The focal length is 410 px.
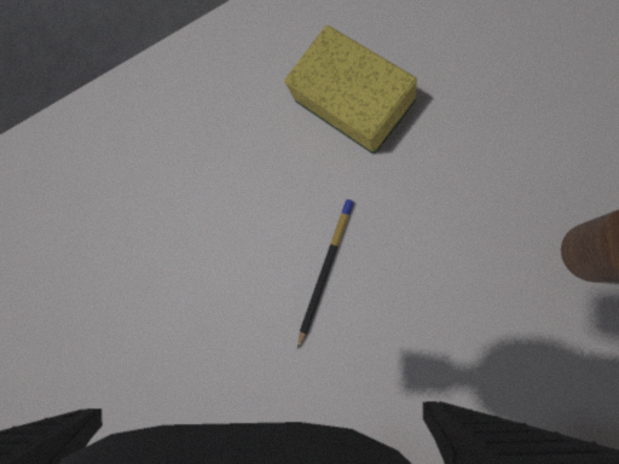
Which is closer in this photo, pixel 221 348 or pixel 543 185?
pixel 543 185

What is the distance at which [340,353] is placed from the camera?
31.9cm

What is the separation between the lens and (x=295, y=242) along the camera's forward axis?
1.114ft

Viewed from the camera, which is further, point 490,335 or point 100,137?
point 100,137

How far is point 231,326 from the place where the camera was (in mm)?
341

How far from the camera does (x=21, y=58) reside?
154.4cm

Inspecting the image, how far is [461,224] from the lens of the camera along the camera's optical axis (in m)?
0.314

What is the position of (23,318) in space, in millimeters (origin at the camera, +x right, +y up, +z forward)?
(-268, -81, 385)

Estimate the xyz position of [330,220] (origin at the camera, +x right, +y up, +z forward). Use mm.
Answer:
(17, 9, 336)

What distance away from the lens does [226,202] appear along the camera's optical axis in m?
0.358

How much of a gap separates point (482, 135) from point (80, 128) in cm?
37.0

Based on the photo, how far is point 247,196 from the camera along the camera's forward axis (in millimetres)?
355

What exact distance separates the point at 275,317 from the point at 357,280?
0.073 metres

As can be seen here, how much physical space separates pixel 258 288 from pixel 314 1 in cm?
25.9

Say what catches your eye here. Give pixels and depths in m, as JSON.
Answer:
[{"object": "sponge", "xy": [352, 88], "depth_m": 0.309}, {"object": "pencil", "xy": [325, 271], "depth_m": 0.324}, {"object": "cylinder", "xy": [594, 249], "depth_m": 0.246}]

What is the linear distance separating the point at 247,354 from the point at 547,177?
269 millimetres

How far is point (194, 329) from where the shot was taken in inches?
13.68

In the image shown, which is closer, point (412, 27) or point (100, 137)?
point (412, 27)
